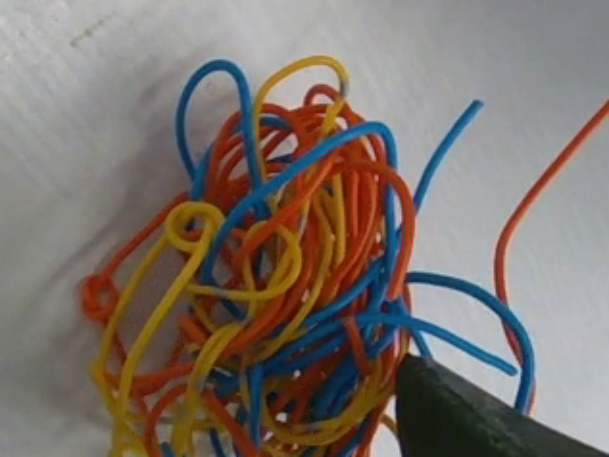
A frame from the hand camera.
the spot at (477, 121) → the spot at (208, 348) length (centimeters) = 10
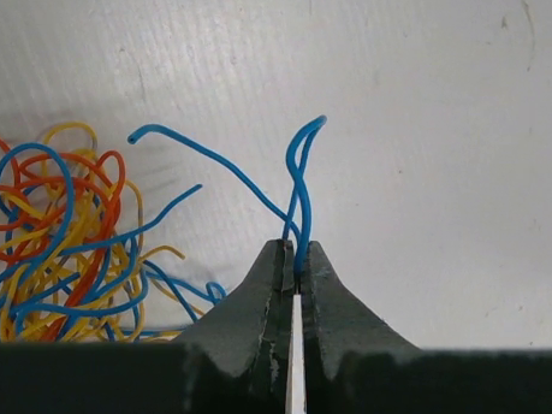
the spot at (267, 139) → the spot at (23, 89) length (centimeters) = 9
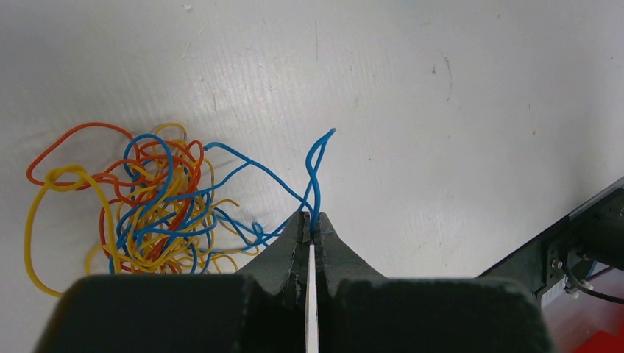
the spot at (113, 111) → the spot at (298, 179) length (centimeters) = 12
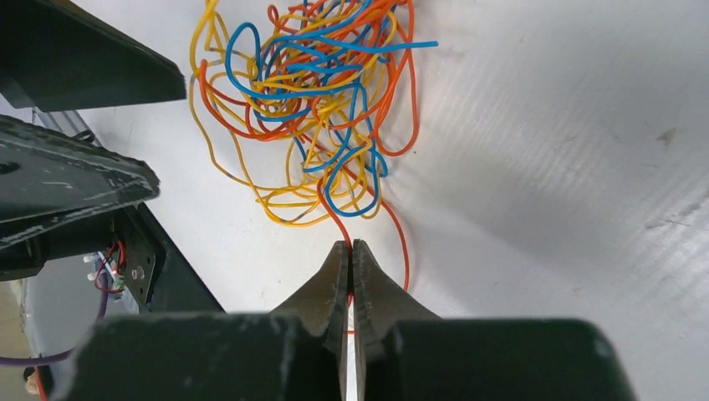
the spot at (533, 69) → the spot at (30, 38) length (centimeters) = 20
